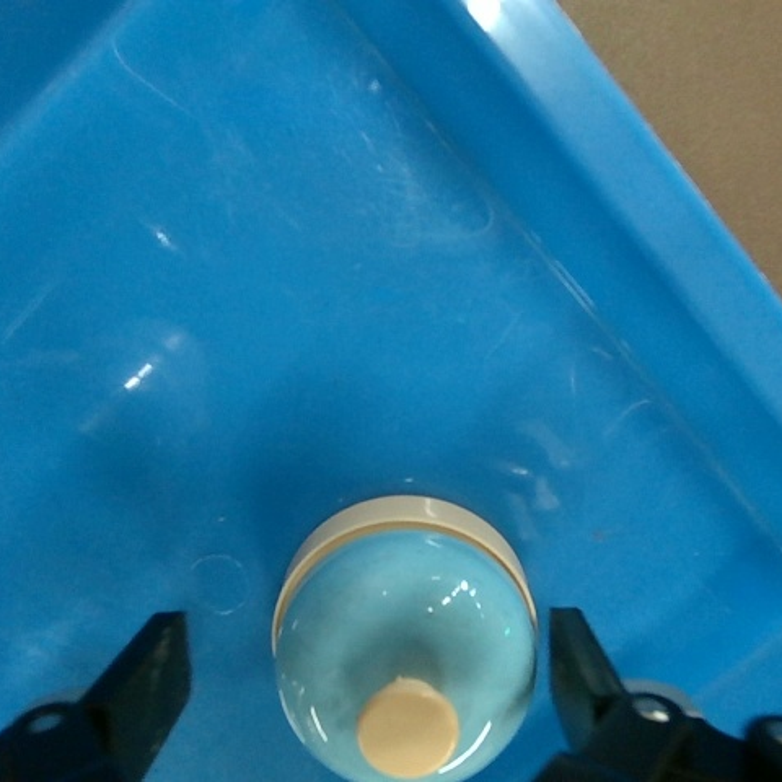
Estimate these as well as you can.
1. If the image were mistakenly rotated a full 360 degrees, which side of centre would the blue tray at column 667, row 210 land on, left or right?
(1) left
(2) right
2
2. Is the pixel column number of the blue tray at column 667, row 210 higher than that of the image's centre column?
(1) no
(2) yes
2
